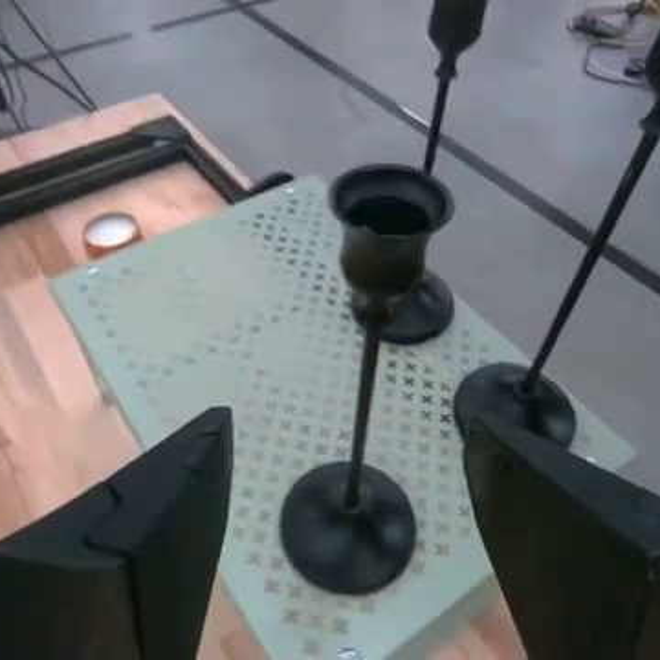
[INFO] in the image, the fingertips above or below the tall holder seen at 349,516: above
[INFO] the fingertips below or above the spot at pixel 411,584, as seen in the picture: above
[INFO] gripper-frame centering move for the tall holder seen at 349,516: right 16 mm / down 127 mm
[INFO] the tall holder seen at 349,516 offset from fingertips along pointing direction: 141 mm
